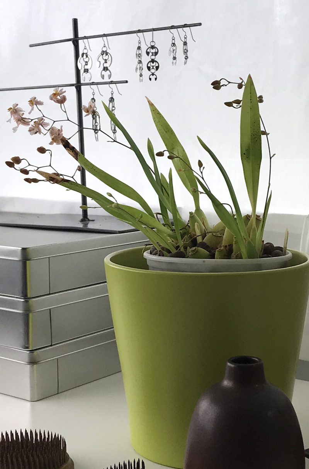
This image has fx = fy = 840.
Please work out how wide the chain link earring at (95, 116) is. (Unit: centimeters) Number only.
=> 1
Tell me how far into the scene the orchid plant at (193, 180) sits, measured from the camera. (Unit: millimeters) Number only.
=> 870
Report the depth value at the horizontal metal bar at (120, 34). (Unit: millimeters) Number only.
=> 1097
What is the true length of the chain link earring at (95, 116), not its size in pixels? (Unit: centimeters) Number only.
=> 7
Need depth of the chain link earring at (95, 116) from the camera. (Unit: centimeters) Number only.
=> 103
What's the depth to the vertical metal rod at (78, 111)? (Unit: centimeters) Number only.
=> 112
